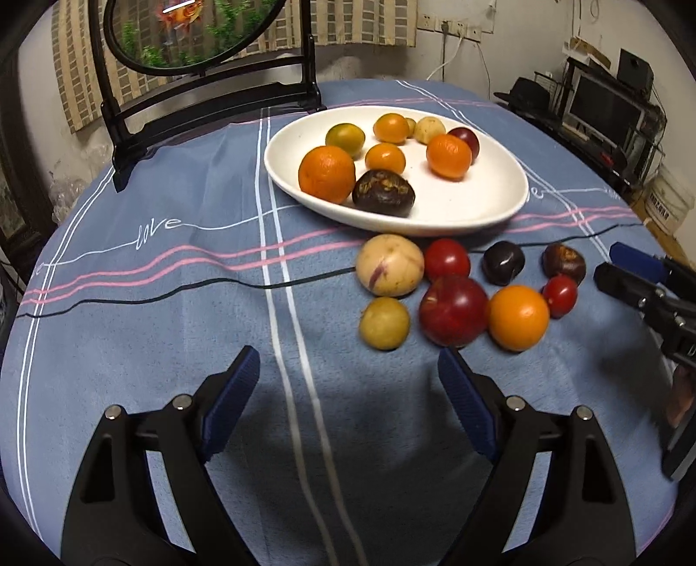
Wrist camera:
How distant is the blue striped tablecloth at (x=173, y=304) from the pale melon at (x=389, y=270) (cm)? about 14.5 cm
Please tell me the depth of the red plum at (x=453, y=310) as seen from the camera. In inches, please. about 4.8 in
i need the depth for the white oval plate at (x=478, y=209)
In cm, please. about 21.0 cm
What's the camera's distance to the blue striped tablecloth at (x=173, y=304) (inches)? about 6.1 in
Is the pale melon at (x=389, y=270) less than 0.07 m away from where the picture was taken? nope
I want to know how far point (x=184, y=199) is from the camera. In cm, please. about 23.5 cm
